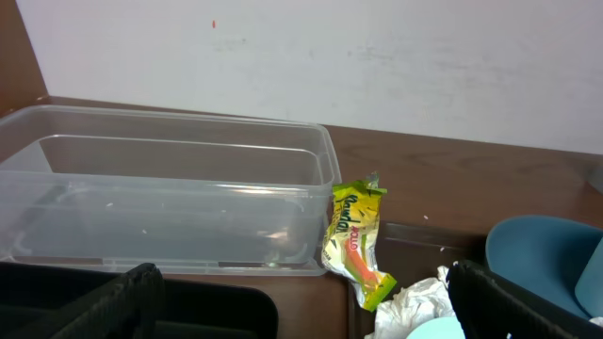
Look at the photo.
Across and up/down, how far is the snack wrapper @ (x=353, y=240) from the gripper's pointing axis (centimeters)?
right by 4.4cm, down by 9.9cm
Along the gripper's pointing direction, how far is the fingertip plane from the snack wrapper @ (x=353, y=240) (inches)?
5.6in
